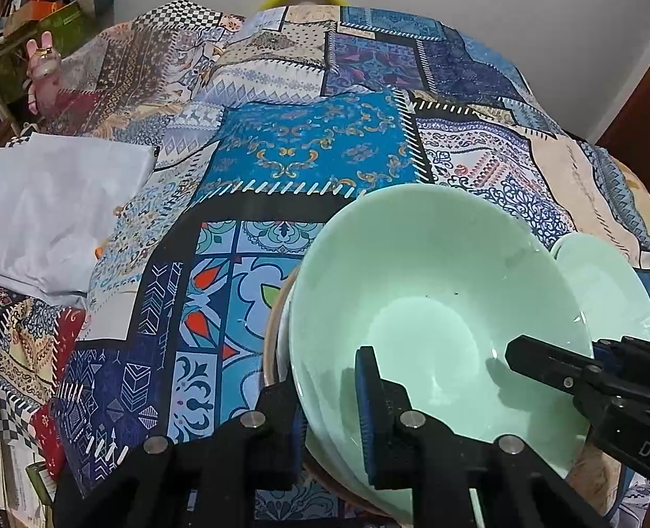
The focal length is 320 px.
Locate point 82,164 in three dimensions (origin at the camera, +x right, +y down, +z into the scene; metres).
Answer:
(-0.377, -0.159, 0.378)

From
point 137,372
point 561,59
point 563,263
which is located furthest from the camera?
point 561,59

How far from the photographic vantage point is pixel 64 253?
0.35 metres

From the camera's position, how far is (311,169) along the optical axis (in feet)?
0.85

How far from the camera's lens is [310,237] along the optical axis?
0.733 ft

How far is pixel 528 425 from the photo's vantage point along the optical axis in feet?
0.40

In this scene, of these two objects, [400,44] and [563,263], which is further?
[400,44]

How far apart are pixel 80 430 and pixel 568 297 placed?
0.30m

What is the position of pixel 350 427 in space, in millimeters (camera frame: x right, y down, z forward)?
(10, 64, 114)

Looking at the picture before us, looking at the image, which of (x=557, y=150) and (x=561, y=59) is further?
(x=561, y=59)

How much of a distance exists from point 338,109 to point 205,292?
0.24 metres

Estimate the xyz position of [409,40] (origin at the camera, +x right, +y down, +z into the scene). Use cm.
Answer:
(18.9, -51.9, 59.5)

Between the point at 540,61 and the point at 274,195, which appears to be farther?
the point at 540,61

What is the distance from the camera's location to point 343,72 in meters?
0.48

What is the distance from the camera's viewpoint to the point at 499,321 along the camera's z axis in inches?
6.04

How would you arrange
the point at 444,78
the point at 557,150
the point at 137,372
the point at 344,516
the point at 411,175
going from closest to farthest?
the point at 344,516, the point at 137,372, the point at 411,175, the point at 557,150, the point at 444,78

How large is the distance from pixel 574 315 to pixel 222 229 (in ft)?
0.75

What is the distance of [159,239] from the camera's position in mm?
231

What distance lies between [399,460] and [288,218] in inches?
7.44

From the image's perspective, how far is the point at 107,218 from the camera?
373 mm

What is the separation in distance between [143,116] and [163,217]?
39.6 cm

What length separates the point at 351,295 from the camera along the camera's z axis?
0.14m

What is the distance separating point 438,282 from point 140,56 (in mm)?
835
